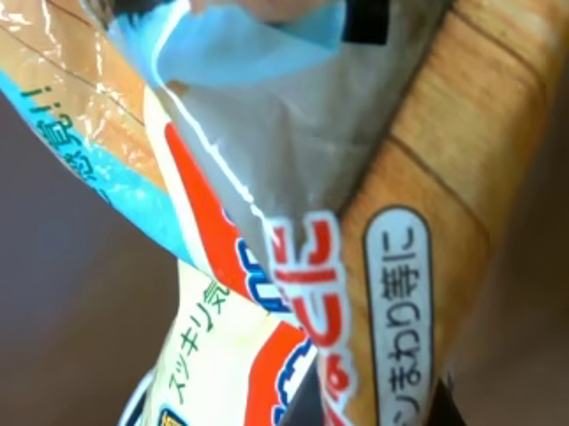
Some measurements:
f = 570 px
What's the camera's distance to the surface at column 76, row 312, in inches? Depth: 16.5 in.
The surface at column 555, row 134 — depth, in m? About 0.265 m.
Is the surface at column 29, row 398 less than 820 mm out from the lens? Yes.
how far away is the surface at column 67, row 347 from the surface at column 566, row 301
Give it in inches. Close to 13.3 in.
